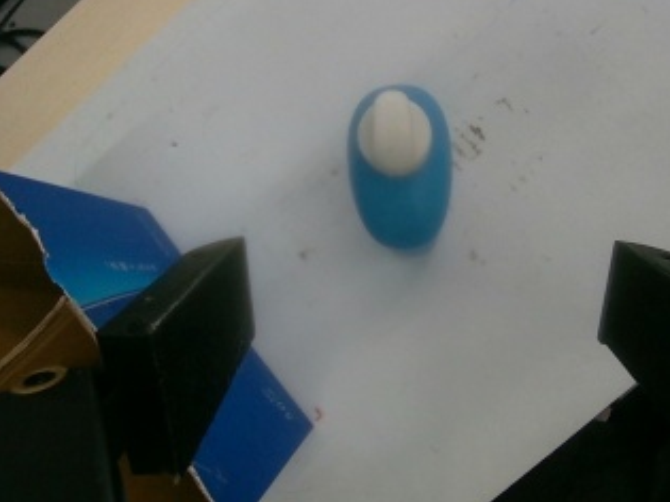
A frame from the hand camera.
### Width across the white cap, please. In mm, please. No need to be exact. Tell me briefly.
Around 32 mm across.

